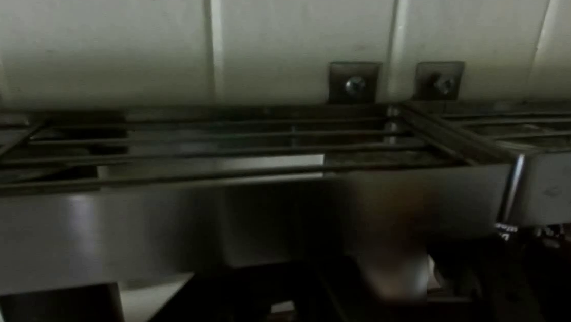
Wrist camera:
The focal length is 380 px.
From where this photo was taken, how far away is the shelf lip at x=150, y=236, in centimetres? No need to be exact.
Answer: 9cm
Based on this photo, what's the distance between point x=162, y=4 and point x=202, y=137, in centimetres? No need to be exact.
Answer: 5cm
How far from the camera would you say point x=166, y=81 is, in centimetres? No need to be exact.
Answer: 16cm
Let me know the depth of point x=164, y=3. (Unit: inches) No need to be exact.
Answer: 6in
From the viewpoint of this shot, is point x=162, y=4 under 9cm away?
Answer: no
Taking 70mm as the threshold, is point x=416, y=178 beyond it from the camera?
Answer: yes
